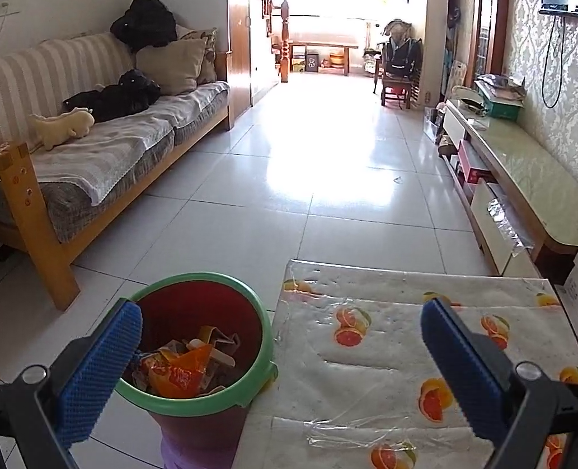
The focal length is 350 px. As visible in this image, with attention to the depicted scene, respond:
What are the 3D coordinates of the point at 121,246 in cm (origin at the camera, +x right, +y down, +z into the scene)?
(-70.5, 6.0, 133.9)

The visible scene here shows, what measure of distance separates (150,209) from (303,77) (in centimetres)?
345.5

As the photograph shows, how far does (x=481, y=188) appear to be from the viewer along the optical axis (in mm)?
1340

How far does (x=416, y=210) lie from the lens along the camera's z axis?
1.63m

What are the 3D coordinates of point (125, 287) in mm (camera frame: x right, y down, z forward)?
(-595, 202, 1152)

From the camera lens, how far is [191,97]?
184.2 centimetres

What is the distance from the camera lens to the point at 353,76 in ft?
14.93

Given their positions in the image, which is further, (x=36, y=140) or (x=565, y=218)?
(x=36, y=140)

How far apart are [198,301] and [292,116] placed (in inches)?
98.87

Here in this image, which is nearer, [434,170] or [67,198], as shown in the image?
[67,198]

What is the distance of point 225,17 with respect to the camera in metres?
2.11

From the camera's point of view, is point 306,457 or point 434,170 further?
point 434,170

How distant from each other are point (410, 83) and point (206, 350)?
335.0cm

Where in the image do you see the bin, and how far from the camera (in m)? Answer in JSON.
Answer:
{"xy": [200, 344], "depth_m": 0.460}

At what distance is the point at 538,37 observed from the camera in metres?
1.26

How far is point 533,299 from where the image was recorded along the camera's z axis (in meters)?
0.52

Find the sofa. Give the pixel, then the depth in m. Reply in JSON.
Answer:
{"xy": [88, 143], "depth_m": 1.268}

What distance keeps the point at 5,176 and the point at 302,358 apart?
0.91 meters

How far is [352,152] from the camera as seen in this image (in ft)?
7.19
